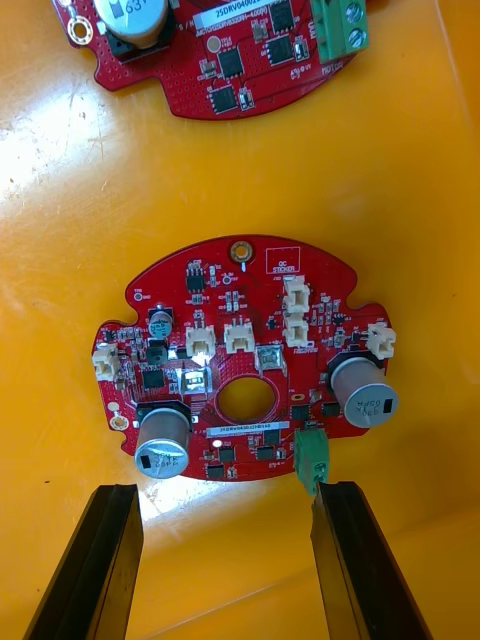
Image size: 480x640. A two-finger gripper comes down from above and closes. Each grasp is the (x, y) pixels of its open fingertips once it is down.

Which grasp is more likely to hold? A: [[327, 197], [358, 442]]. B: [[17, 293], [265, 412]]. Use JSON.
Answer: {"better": "A", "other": "slips"}

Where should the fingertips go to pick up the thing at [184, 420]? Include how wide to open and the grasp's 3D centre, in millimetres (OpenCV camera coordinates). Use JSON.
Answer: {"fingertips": [[282, 484], [329, 228]], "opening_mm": 90, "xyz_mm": [24, 19, 127]}

